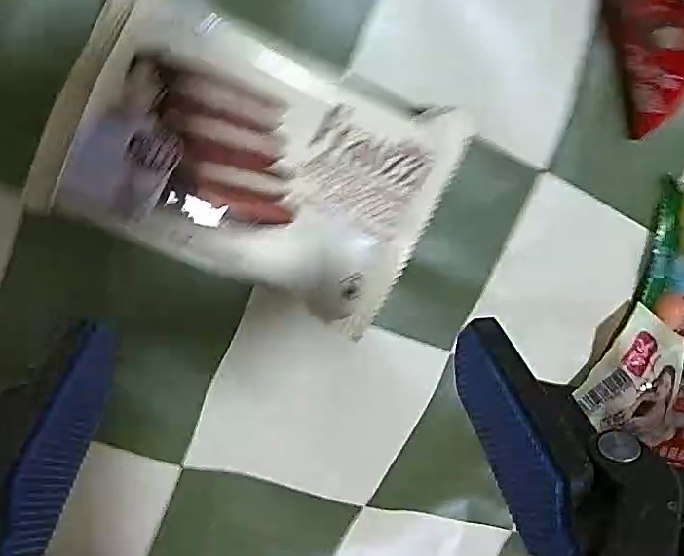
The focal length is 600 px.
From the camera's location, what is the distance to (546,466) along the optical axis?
0.08 metres

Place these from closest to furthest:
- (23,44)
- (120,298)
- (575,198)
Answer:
1. (23,44)
2. (120,298)
3. (575,198)

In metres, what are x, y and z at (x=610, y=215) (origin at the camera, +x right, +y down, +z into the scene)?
(0.097, -0.019, 0.200)

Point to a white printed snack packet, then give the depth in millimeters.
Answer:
(249, 168), 155 millimeters

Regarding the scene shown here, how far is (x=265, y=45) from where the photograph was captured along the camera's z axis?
0.15 metres

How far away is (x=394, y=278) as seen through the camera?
0.18 m

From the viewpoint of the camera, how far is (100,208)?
0.15 m

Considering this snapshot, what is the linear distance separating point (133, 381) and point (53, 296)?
0.116ft

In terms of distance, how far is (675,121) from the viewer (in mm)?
199

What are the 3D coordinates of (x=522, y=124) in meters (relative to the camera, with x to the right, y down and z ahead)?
(0.058, -0.047, 0.180)

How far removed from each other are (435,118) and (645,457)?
119 millimetres

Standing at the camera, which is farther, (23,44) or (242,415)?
(242,415)

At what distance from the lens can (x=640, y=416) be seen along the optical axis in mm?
230

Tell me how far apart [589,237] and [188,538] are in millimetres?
174

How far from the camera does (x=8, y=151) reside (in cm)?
13.8

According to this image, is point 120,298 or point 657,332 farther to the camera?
point 657,332

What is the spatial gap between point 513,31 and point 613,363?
0.13 meters

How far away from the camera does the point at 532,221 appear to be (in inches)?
7.48
